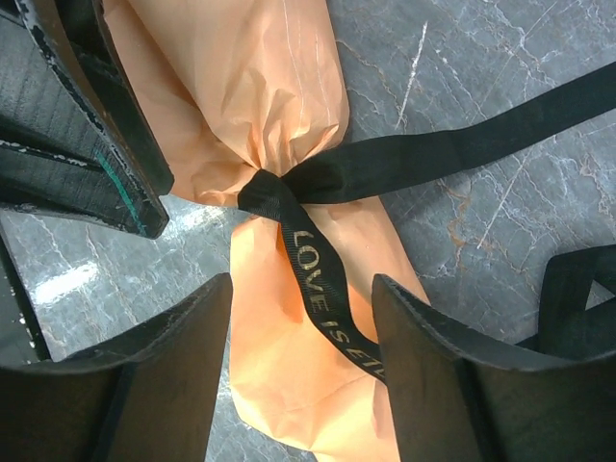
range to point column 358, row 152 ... 0.16 metres.
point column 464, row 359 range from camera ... 0.07 metres.
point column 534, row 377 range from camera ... 0.04 metres.
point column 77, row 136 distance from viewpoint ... 0.13 metres.
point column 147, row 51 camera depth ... 0.19 metres.
